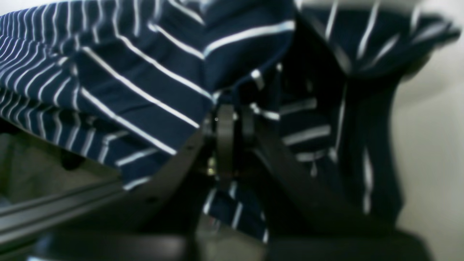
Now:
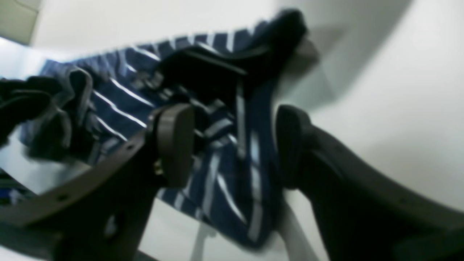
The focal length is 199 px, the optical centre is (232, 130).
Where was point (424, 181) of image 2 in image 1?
[445, 123]
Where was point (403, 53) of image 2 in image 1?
out of view
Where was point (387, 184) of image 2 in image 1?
on the gripper
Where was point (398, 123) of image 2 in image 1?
[438, 63]
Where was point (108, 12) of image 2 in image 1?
out of view
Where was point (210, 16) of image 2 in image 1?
out of view
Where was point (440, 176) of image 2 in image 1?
[460, 119]
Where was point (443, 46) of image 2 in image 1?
out of view
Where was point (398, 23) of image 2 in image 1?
out of view
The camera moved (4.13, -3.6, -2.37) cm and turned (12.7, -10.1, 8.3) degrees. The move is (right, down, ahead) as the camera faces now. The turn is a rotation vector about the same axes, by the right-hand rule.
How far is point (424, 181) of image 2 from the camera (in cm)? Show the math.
In image 1: (445, 123)
Lens distortion: small
Without the rotation = (445, 123) rotated by (-12.7, 10.1, -8.3) degrees = (537, 130)
Disparity in x = 537 - 424 = 113 px
Pixels from centre = 537 - 232 = 305 px
Depth = (focal length * move right - pixels from centre * move ahead) / disparity = (199 * 4.13 - 305 * (-2.37)) / 113 = (821.87 - (-722.85)) / 113 = 1544.72 / 113 = 13.7 cm
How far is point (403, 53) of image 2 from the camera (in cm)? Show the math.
In image 1: out of view, so can't triangulate
Estimated depth ≈ 14.9 cm
